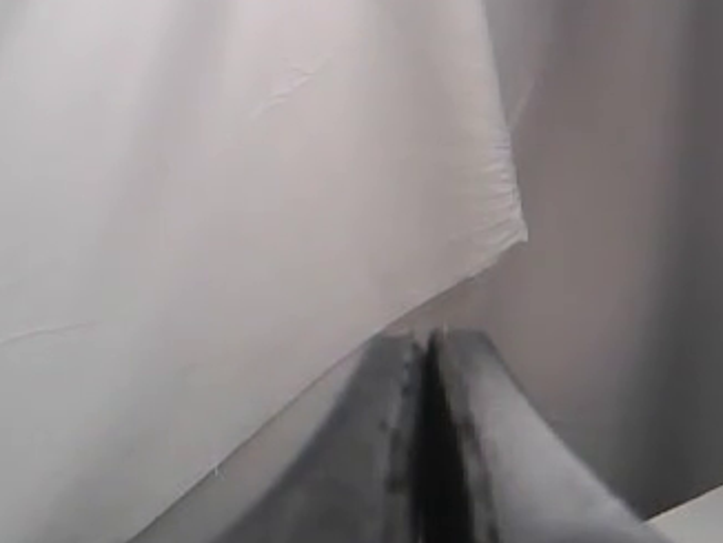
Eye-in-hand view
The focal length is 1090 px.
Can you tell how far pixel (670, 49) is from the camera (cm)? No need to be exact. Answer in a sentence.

It's 97 cm away.

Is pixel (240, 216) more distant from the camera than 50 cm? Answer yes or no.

Yes

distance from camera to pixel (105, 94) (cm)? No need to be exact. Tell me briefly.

Around 81 cm.

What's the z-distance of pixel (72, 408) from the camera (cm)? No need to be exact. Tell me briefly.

About 83 cm from the camera.

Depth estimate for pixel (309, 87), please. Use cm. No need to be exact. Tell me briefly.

Estimated at 86 cm.

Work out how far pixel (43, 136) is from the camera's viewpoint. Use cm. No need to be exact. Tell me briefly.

80 cm or so.

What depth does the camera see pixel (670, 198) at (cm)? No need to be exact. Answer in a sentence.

It's 99 cm away.

